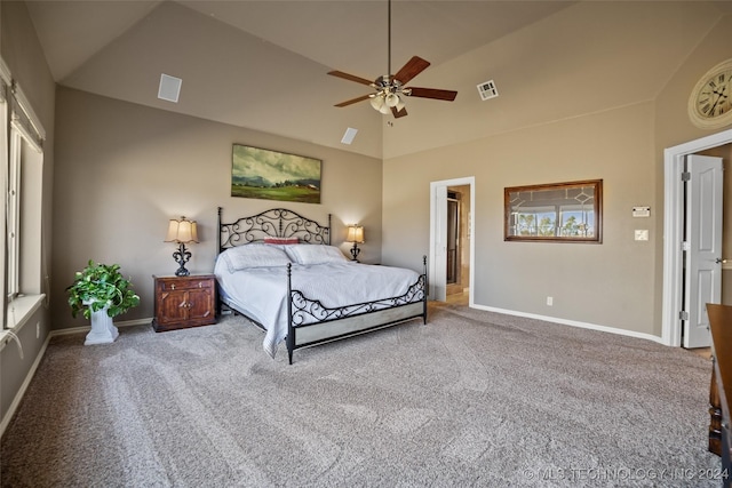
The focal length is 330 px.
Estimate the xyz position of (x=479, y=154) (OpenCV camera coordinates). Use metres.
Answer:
(1.90, -1.49, 5.50)

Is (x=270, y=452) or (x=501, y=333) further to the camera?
(x=501, y=333)

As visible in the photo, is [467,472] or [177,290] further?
[177,290]

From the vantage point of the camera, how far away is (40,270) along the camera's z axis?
10.6 ft

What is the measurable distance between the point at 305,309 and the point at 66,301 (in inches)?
120

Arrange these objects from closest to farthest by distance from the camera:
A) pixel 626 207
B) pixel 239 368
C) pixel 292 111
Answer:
1. pixel 239 368
2. pixel 626 207
3. pixel 292 111

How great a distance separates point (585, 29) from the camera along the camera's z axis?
3.55 metres

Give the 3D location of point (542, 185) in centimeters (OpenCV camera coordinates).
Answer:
(257, -85, 479)

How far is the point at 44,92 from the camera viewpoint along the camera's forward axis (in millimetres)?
3248

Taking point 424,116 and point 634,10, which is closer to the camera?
point 634,10

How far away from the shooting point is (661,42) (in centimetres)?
342

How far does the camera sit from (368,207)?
6848 millimetres

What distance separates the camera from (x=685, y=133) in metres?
3.50

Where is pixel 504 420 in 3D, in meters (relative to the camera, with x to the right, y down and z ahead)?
(0.92, 1.17, 2.19)

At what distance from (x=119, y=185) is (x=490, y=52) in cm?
505

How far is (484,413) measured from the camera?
226 centimetres

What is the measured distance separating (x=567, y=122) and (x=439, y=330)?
3.36 meters

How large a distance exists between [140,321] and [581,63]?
6406 millimetres

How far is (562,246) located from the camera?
4.64 m

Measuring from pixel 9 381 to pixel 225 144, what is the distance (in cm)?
376

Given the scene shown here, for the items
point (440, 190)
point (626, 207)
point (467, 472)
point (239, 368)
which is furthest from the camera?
point (440, 190)

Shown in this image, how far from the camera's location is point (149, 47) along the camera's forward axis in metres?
3.75

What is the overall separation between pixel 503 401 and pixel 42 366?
3.93 m
